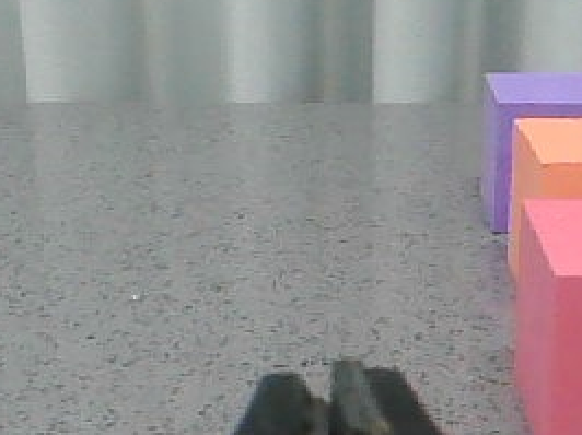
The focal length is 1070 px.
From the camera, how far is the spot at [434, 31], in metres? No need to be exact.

0.69 metres from the camera.

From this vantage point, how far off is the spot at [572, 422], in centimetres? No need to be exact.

It's about 29 centimetres away.

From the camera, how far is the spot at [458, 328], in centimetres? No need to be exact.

38 centimetres or so.

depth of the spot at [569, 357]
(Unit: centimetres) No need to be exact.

I'd say 28 centimetres.

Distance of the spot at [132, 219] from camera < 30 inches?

Yes

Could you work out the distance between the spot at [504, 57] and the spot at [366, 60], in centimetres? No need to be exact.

~9 centimetres

